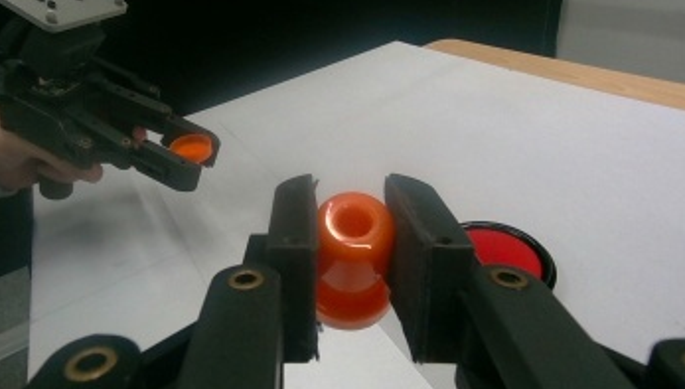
Prompt: The cap at 192,147 to the spot at pixel 622,18, how far? In inches, please. No need to be exact.
Response: About 66 inches.

Prompt: What's the z-distance of the cap at 192,147 from the camera? In inches, please. No need to be exact.
Response: About 11 inches.

Prompt: What distance separates the orange stamp at 352,247 from the camera? In inches, please. No need to be exact.
Response: About 3 inches.

Prompt: Which is further into the scene, the spot at pixel 293,283 or the spot at pixel 622,18?
Response: The spot at pixel 622,18.

Prompt: Please tell me the depth of the spot at pixel 176,299 as seen from the camera. In inches, please. No need to be exact.
Response: About 10 inches.

Prompt: Please tell me whether the spot at pixel 156,230 or the spot at pixel 105,303 is farther from the camera.
Response: The spot at pixel 156,230.

Prompt: Tell me the distance from the viewpoint to the spot at pixel 484,208. In inches, please. No need to be exact.
Response: About 12 inches.

Prompt: In three-dimensional space, how far apart are the spot at pixel 484,208 and the orange stamp at 352,247? In inches, please. No need to be exact.
Response: About 9 inches.

